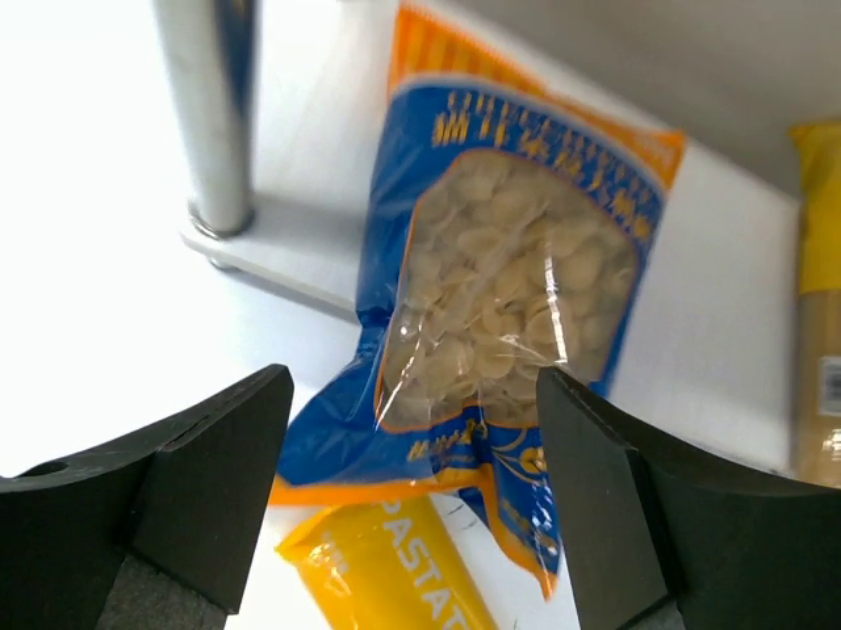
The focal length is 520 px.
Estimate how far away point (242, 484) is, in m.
0.114
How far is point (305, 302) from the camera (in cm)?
31.6
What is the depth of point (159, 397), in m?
0.281
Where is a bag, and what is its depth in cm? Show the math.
Pixel: (515, 210)
Edge pixels: (418, 494), (539, 85)
Size in pixels = sqrt((539 - 418)**2 + (494 - 85)**2) = 427 px
True size ~ 20.6 cm
Distance = focal length * true size / size in pixels = 520 * 20.6 / 427 = 25.1 cm
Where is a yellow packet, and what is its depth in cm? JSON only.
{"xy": [381, 565], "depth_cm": 28.4}
